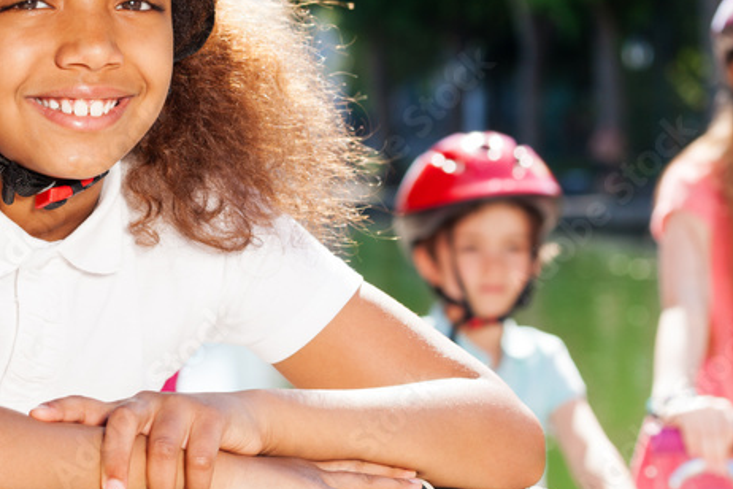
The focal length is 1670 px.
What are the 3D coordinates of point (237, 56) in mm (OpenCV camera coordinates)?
(-198, -289, 2562)

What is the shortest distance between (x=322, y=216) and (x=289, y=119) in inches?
6.3

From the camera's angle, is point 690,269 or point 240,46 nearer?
point 240,46

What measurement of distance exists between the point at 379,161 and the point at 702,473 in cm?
143

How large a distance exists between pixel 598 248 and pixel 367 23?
59.5ft

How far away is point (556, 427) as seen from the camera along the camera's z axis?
12.9 ft

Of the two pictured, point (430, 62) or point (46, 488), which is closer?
point (46, 488)

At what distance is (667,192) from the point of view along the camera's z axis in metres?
4.18

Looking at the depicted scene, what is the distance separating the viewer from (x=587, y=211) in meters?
30.8

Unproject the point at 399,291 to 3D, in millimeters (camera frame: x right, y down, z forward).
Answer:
(328, 477, 17242)

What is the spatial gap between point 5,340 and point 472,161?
7.34 ft

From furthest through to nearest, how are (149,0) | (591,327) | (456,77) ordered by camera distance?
1. (456,77)
2. (591,327)
3. (149,0)

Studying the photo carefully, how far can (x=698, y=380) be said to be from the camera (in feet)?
13.2

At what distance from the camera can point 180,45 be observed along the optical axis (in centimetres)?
250

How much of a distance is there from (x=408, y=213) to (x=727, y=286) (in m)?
0.83

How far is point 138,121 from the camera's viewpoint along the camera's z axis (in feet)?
7.35

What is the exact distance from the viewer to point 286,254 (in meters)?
2.35

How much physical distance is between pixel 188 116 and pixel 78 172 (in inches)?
13.2

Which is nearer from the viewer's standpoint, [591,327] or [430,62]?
[591,327]

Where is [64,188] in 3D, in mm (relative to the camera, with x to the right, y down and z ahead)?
(-410, -76, 2249)

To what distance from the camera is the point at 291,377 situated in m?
2.42

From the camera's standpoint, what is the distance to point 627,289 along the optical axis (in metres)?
18.9

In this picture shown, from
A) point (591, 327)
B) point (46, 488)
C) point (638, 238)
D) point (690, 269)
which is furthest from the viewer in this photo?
point (638, 238)
